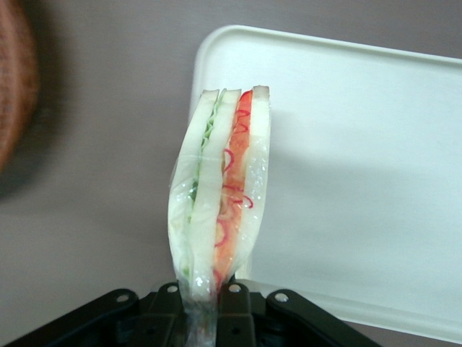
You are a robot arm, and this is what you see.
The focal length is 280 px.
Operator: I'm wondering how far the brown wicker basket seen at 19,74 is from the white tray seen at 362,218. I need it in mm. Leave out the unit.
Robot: 326
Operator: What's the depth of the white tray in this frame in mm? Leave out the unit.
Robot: 279
